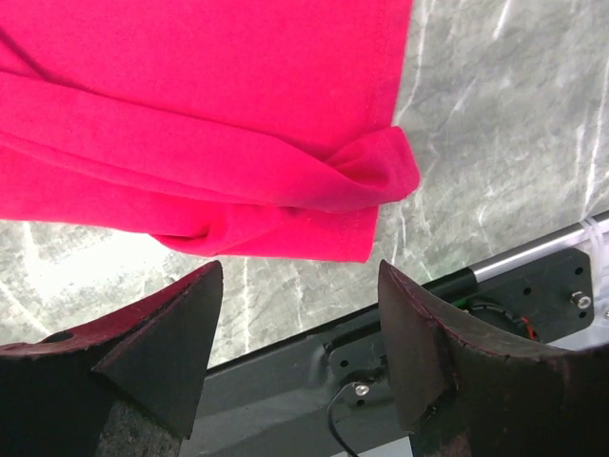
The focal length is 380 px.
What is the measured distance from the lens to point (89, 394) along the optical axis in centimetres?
6.3

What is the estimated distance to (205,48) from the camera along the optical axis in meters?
0.195

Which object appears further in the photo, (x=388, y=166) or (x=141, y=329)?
(x=388, y=166)

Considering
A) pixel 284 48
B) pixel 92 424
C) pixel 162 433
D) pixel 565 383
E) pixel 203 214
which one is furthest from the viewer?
pixel 203 214

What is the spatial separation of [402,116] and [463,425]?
18.8cm

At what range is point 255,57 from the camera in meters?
0.200

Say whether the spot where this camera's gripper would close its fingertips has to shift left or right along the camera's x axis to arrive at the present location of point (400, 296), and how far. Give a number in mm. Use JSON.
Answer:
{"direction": "right", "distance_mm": 32}

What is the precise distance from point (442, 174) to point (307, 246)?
9.8cm

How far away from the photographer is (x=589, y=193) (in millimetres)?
258

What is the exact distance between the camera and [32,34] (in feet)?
0.598

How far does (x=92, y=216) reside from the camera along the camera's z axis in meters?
0.214

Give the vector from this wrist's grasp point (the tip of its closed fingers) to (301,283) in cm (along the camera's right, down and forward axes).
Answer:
(-0.2, 2.0, 10.2)

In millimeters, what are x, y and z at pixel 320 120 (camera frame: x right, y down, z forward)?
(5, -61, 215)

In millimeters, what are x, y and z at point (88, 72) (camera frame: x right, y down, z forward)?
(-116, -79, 191)

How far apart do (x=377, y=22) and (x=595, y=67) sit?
143 millimetres

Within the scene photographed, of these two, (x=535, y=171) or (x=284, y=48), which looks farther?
(x=535, y=171)

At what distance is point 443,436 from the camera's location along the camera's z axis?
0.251 feet

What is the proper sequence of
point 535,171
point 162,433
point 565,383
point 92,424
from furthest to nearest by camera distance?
point 535,171 > point 162,433 > point 92,424 > point 565,383

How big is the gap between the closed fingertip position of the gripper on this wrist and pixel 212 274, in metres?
0.033

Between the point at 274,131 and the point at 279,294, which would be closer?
the point at 274,131

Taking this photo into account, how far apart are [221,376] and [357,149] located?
184mm

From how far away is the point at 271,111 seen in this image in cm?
21.0

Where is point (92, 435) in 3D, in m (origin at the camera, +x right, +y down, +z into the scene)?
(-0.040, 0.038, 0.067)

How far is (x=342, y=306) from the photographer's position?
10.29 inches

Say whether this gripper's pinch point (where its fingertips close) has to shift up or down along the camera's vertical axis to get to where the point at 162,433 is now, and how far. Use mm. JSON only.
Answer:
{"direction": "down", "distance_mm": 33}

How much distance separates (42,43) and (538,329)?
363 millimetres

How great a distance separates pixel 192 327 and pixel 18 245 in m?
0.173
